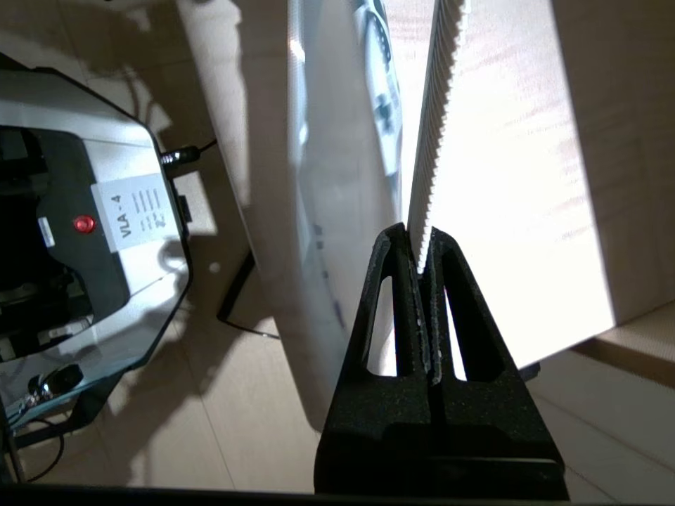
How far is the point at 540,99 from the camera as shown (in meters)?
0.278

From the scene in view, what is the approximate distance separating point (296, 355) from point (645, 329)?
230 millimetres

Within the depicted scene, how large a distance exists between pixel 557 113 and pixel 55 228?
67.5cm

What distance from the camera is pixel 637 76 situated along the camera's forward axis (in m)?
0.295

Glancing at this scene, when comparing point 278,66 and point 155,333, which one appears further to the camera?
point 155,333

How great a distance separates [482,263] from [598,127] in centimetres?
12.5

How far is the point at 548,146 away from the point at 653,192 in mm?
94

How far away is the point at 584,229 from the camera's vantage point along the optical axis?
291 mm

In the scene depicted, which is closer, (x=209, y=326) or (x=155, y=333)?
(x=155, y=333)

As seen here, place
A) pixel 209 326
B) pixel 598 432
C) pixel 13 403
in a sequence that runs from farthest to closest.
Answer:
pixel 209 326, pixel 598 432, pixel 13 403

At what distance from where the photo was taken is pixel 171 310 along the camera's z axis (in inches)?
28.37

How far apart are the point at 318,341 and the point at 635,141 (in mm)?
255

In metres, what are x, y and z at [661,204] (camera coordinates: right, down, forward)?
(0.232, -0.035, 0.305)

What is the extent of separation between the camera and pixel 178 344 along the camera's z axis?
3.159 feet

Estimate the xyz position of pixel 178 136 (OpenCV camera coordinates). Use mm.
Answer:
(-322, -238, 954)

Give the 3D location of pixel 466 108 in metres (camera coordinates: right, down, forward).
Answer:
(0.078, -0.087, 0.268)

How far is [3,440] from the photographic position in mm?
414

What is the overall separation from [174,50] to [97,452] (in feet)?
2.702

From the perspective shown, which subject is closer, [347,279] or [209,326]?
[347,279]

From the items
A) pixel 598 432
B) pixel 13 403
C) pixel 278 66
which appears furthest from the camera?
pixel 598 432

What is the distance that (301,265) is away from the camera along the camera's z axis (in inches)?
10.32

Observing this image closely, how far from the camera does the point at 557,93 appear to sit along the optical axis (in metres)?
0.281

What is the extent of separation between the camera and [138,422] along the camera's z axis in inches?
37.65
